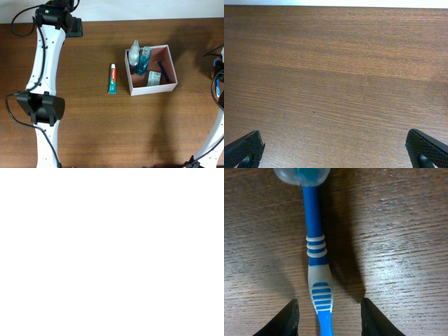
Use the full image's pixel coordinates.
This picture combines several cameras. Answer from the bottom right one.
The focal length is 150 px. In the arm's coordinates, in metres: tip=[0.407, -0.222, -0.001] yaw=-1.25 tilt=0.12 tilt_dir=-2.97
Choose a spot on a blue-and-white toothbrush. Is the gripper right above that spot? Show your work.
Blue-and-white toothbrush: pixel (313, 238)
Where the gripper would land: (326, 307)
Gap right in the picture ≈ -0.005 m
Gap up in the picture ≈ 0.048 m
Picture right, in the arm's axes = (cos(yaw), sin(yaw)) = (cos(-1.25), sin(-1.25)) = (0.315, -0.949)
Picture up, in the arm's axes = (-sin(yaw), cos(yaw)) = (0.949, 0.315)
Move = gap right × picture right + gap up × picture up = -0.005 × (0.315, -0.949) + 0.048 × (0.949, 0.315) = (0.044, 0.020) m
Target = tip + move = (0.407, -0.222) + (0.044, 0.020) = (0.451, -0.202) m
Length of the move = √(0.044² + 0.020²) = 0.048 m
Lined up (within 0.02 m)? 0.048 ≥ 0.02, so no
